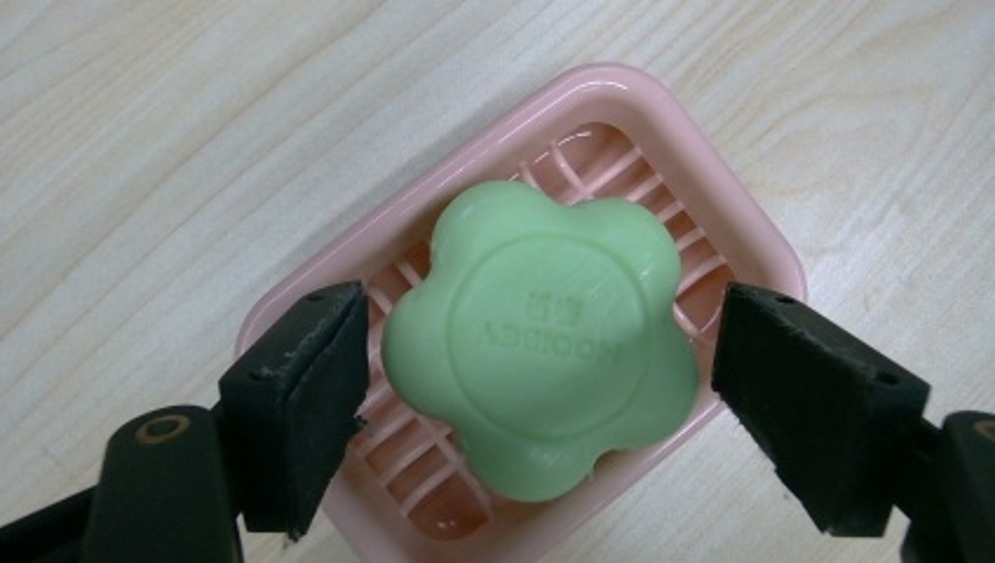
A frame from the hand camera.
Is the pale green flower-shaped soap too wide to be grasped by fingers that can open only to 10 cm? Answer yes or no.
no
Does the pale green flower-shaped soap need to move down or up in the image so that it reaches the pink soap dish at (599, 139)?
up
